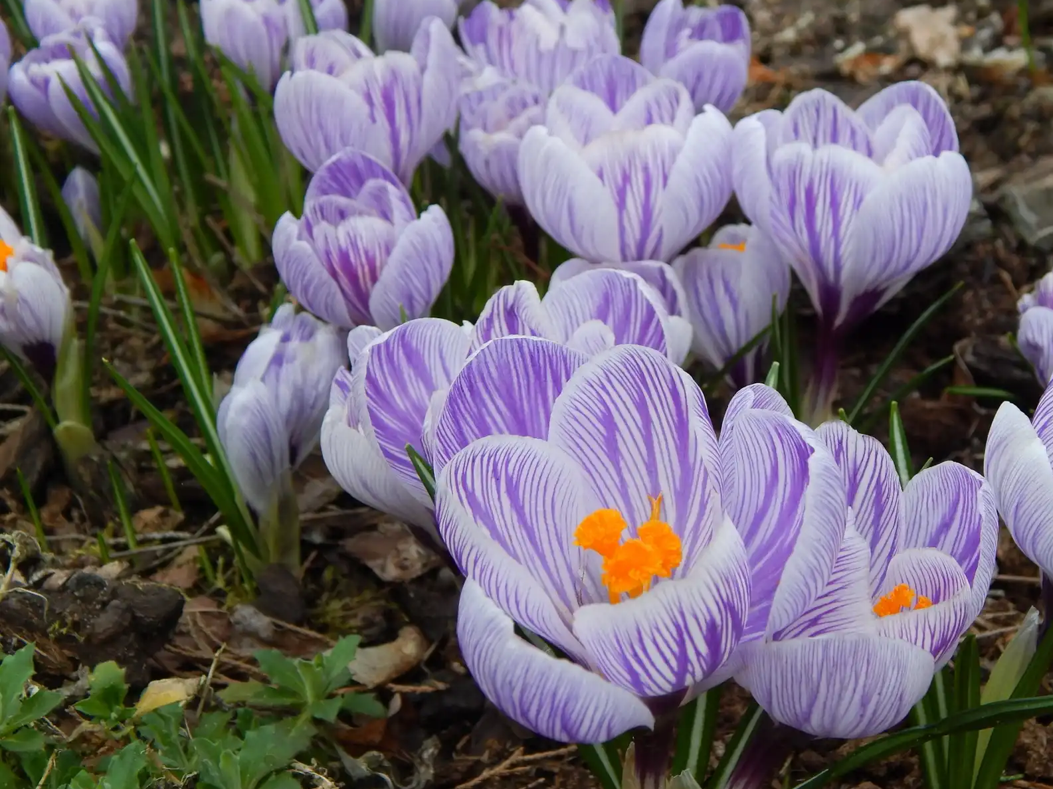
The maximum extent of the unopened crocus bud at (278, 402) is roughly 4.2 cm.
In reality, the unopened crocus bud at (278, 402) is 2.0 cm wide.
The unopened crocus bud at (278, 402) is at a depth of 39.1 cm.
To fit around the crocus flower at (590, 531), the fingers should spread 5.6 cm.
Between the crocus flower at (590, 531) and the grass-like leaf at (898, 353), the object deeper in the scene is the grass-like leaf.
